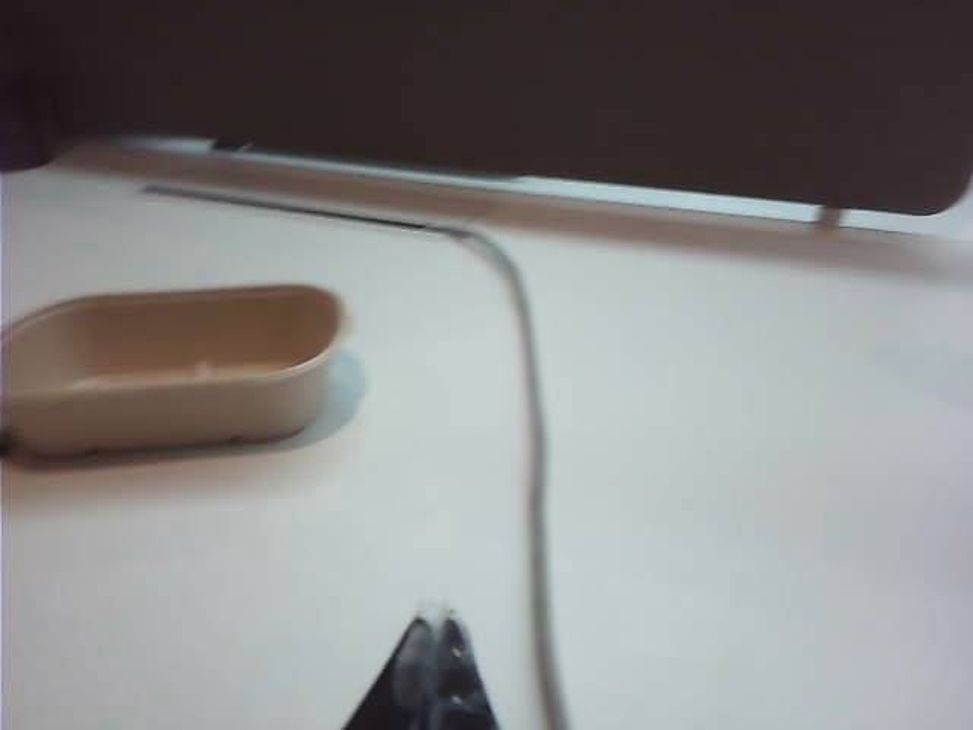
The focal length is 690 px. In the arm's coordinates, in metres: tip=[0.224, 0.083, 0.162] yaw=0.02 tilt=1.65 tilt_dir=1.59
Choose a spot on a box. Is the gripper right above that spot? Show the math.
Box: pixel (169, 367)
Going straight down, the gripper lands: below the image
Error right in the image ≈ -0.205 m
Error up in the image ≈ 0.307 m
Image right, in the arm's axes = (cos(yaw), sin(yaw)) = (cos(0.02), sin(0.02)) = (1.000, 0.020)
Image up, in the arm's axes = (-sin(yaw), cos(yaw)) = (-0.020, 1.000)
Move = error right · image right + error up · image up = -0.205 · (1.000, 0.020) + 0.307 · (-0.020, 1.000) = (-0.211, 0.303) m
New position = tip + move = (0.224, 0.083) + (-0.211, 0.303) = (0.013, 0.386) m
Length of the move = √((-0.211)² + 0.303²) = 0.369 m
Lined up (within 0.02 m)? 0.369 ≥ 0.02, so no
